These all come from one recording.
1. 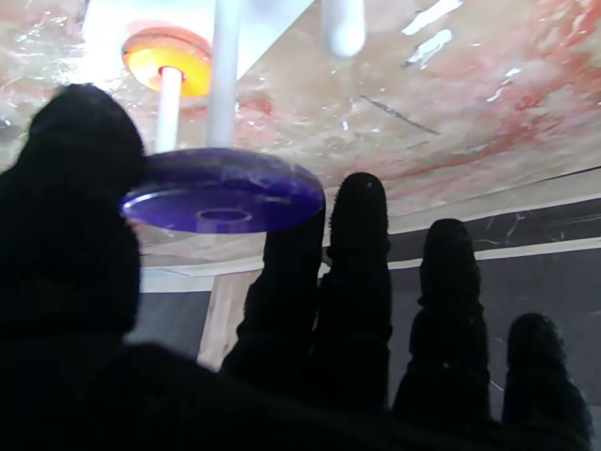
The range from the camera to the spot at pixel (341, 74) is 275 millimetres.
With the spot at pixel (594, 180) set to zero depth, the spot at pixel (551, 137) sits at -78 millimetres.
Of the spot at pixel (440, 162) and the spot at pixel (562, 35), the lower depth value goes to the spot at pixel (562, 35).
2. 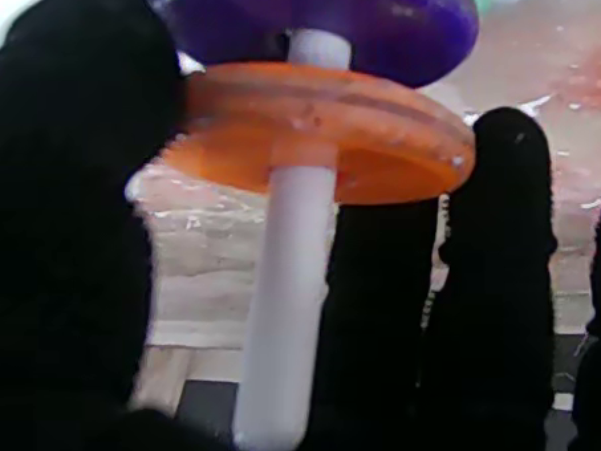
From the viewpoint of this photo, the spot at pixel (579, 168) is 274 millimetres away.
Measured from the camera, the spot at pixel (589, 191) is 303 millimetres away.
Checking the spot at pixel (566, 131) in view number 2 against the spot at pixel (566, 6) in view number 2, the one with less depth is the spot at pixel (566, 6) in view number 2.
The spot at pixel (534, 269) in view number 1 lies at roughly 470 millimetres from the camera.
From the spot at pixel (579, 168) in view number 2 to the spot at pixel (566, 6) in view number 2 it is 122 millimetres.
